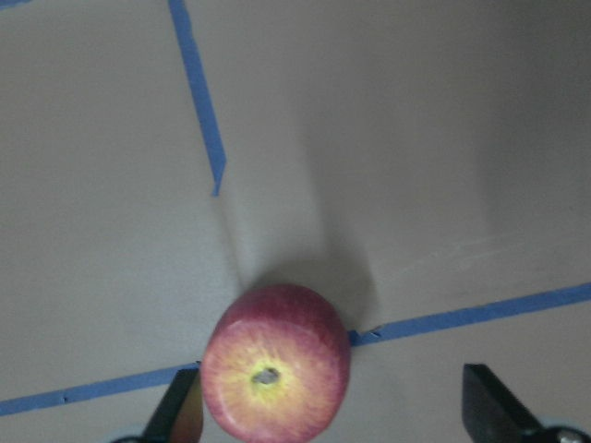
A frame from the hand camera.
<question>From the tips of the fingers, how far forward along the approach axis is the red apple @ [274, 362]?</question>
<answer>3.3 centimetres</answer>
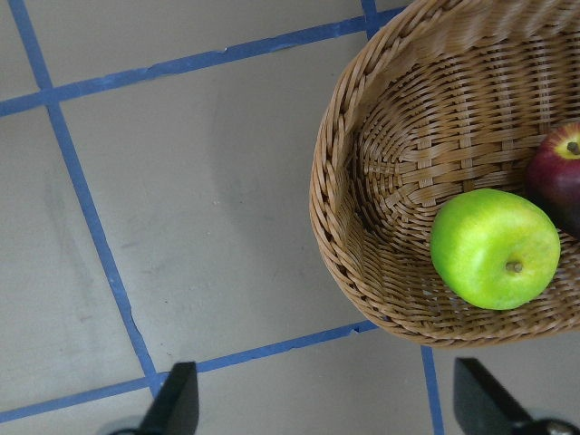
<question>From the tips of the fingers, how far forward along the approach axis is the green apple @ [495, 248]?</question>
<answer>11.6 centimetres</answer>
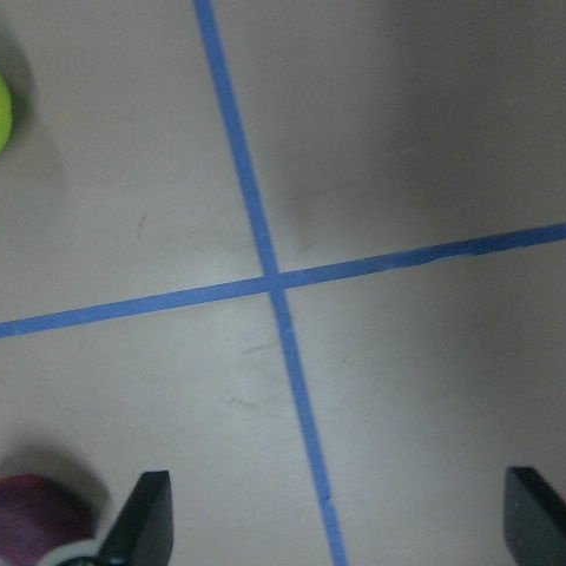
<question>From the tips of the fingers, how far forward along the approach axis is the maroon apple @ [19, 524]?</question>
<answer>15.2 centimetres</answer>
